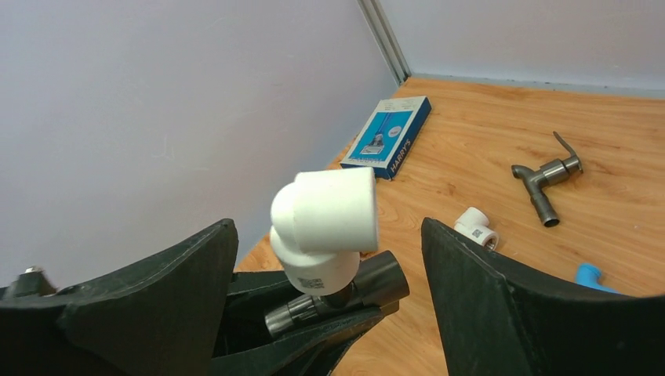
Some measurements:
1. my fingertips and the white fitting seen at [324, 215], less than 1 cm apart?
No
